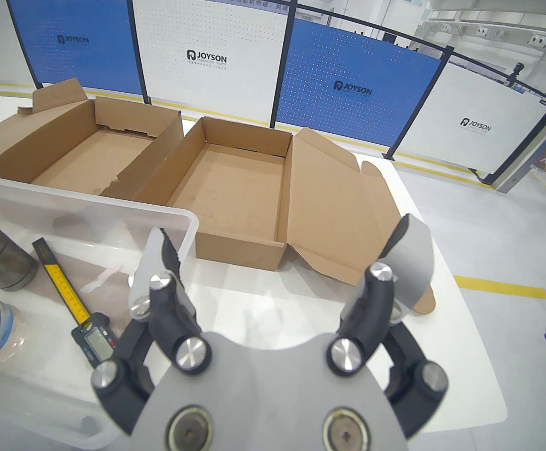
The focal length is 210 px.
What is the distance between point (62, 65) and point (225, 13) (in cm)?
203.0

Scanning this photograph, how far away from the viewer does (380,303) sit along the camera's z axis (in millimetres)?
70

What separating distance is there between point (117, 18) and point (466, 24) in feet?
12.665

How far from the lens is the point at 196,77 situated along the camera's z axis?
208.8 cm

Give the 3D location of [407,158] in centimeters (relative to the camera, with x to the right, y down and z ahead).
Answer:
(159.7, -68.6, 237.0)

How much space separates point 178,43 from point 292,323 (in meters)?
2.602

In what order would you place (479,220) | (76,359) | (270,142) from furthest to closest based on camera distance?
(479,220) > (270,142) > (76,359)

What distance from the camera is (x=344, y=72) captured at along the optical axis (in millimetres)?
1917

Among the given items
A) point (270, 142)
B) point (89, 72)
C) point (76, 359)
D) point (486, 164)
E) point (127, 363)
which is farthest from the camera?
point (486, 164)

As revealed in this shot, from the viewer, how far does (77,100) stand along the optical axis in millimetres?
440

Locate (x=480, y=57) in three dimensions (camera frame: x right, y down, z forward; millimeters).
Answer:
(2531, -1925, 2185)

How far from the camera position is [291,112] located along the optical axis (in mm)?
2243

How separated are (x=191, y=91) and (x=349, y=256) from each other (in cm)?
257.9

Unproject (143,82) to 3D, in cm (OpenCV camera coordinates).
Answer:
(-142.2, -148.2, 215.8)

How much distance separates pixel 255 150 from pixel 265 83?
6.467 ft

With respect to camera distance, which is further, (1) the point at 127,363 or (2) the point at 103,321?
(2) the point at 103,321

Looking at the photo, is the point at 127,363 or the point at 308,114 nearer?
the point at 127,363

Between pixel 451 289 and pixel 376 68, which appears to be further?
pixel 376 68

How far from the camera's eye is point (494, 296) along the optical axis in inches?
47.65

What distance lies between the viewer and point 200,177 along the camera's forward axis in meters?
0.416

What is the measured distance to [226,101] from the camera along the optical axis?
2236 mm

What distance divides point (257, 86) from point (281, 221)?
223.0cm

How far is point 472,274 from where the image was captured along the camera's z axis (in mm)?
1315
